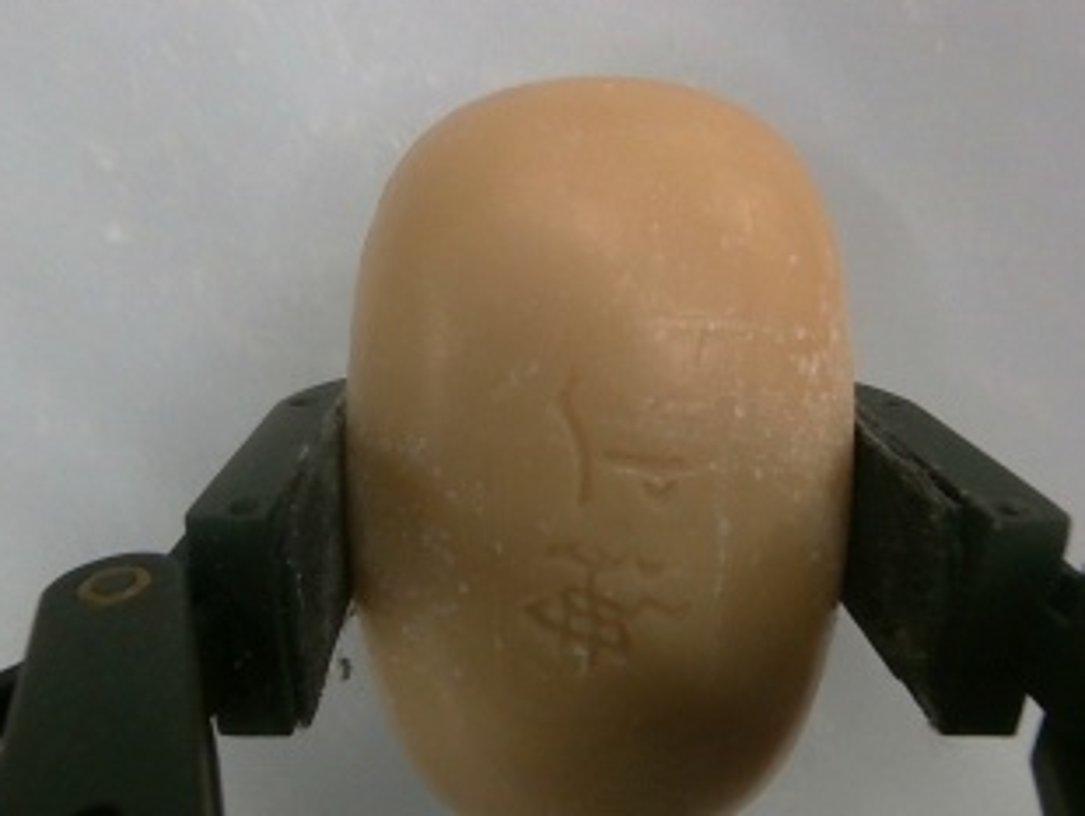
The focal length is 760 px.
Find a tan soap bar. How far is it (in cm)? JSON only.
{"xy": [603, 369], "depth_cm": 7.4}
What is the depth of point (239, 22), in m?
0.11
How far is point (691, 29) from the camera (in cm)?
11.1
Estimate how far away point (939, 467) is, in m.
0.07
